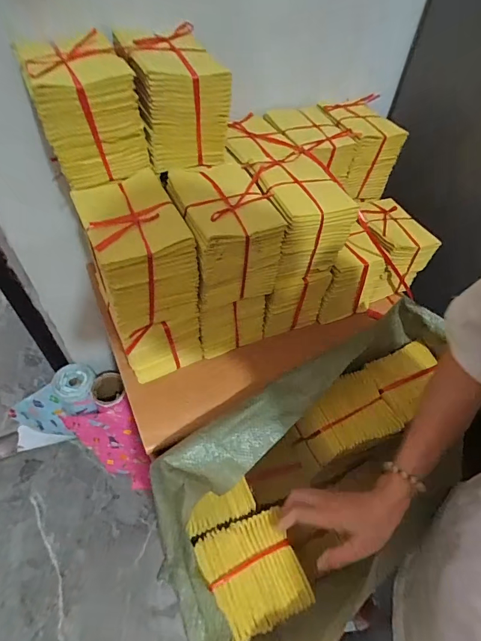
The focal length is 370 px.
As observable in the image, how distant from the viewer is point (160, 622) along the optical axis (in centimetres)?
101.5

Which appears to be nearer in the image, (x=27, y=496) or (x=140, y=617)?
(x=140, y=617)

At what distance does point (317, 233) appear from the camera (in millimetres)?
551

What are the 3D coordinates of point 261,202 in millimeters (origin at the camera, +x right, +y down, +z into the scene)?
(30, -164, 517)

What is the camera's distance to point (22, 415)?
1250 millimetres

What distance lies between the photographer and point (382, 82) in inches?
30.04

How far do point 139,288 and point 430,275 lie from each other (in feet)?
2.231

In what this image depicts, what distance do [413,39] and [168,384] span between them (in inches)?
32.45

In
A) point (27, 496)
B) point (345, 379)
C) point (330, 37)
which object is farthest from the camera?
point (27, 496)

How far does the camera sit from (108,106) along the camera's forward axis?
0.462 meters

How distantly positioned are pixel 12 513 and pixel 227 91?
4.454 ft

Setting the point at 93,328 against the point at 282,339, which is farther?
the point at 93,328

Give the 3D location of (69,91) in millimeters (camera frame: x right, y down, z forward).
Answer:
(-202, -271, 441)

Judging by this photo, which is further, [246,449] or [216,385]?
[216,385]

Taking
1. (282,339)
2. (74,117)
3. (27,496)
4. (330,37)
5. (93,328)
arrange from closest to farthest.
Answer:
1. (74,117)
2. (330,37)
3. (282,339)
4. (93,328)
5. (27,496)

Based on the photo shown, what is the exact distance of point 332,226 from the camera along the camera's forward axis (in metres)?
0.553

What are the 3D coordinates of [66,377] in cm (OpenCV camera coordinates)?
(-46.7, 15.4, 100.0)

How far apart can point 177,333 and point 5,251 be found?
0.443 metres

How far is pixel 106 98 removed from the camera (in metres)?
0.455

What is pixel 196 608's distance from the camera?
428 mm

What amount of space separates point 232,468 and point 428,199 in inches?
24.42

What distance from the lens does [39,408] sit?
1.194 meters

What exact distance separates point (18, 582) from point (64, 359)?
2.189 ft
